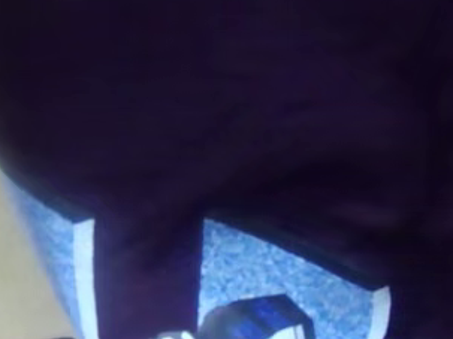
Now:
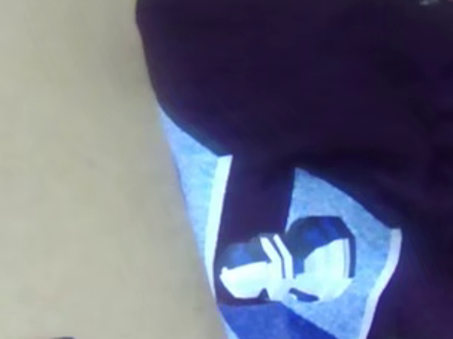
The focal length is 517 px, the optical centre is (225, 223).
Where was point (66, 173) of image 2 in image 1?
out of view
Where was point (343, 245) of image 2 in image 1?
[294, 335]
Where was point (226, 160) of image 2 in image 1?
[86, 228]
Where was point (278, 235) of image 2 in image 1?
[189, 333]
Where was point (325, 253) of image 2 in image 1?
out of view
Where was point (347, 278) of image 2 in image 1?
out of view
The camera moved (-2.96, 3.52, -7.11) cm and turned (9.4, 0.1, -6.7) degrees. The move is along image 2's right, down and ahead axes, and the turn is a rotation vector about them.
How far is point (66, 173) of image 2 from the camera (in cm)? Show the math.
Match in image 1: out of view, so can't triangulate
Depth ≈ 18.7 cm
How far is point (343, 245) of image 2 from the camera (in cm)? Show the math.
Match in image 1: (294, 335)
Lens distortion: small
With the camera's turn undone = (294, 335) rotated by (-9.4, -0.1, 6.7) degrees = (277, 436)
Shift in y = 436 − 245 = 191 px
Pixels from centre = 436 − 223 = 213 px
Depth = (focal length × move down − pixels from centre × move ahead) ÷ shift = (517 × 3.52 − 213 × (-7.11)) ÷ 191 = (1819.84 − (-1514.43)) ÷ 191 = 3334.27 ÷ 191 = 17.5 cm
